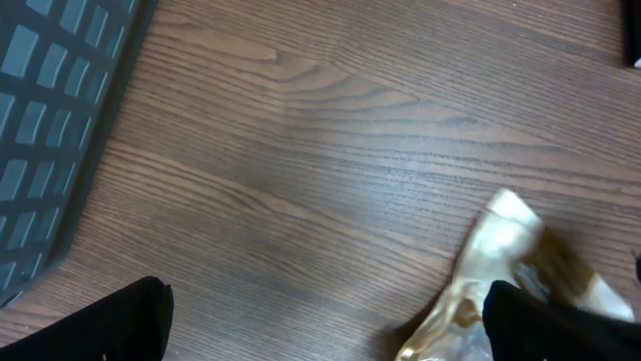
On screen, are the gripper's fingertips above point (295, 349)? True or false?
True
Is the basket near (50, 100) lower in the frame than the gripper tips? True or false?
False
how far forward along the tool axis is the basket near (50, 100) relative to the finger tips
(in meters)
0.13 m
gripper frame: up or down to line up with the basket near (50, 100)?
Up
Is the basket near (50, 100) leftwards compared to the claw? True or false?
True
